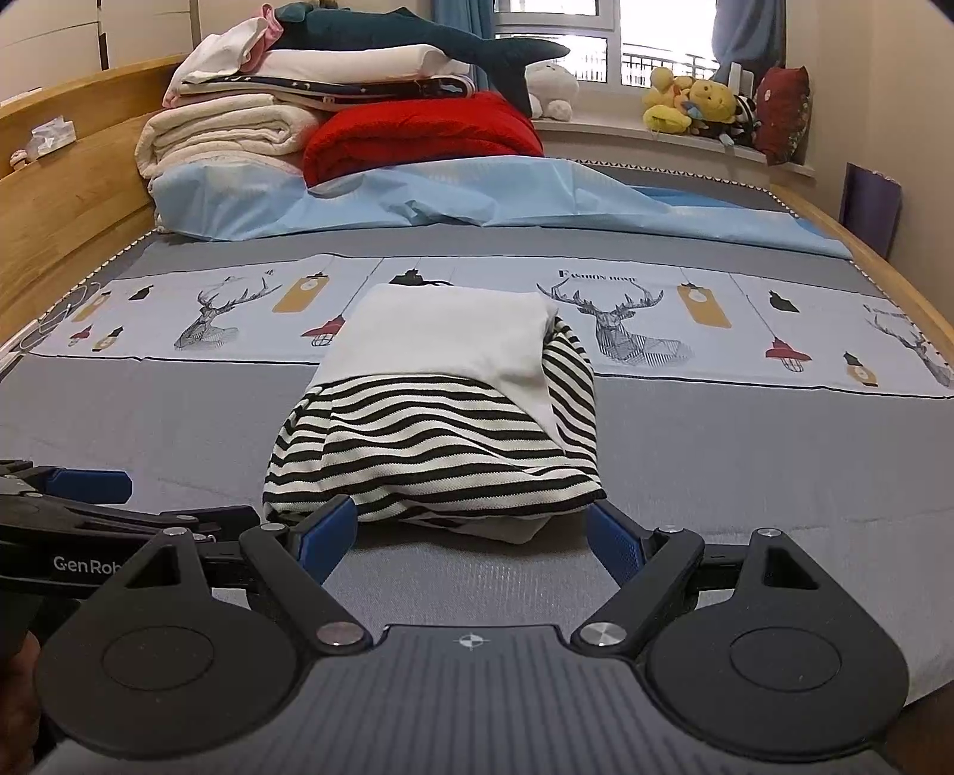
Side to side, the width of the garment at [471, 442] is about 246 millimeters.
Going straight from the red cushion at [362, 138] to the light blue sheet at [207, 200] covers 421 millimeters.
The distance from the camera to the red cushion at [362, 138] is 839 millimeters.
